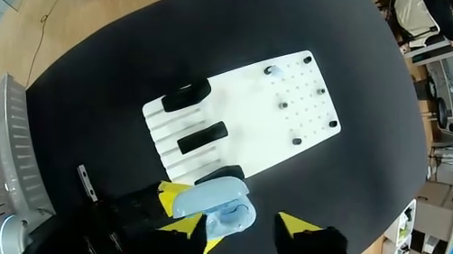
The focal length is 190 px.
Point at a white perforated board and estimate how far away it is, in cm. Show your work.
Pixel: (246, 98)
Edges: (224, 73), (262, 170)
Apparent size = sqrt((262 - 224)**2 + (170 - 73)**2) = 104 px
True size ~ 15.8 cm
Depth = focal length * true size / apparent size = 190 * 15.8 / 104 = 28.9 cm
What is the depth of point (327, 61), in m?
0.319
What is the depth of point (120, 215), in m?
0.110
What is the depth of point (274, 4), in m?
0.291
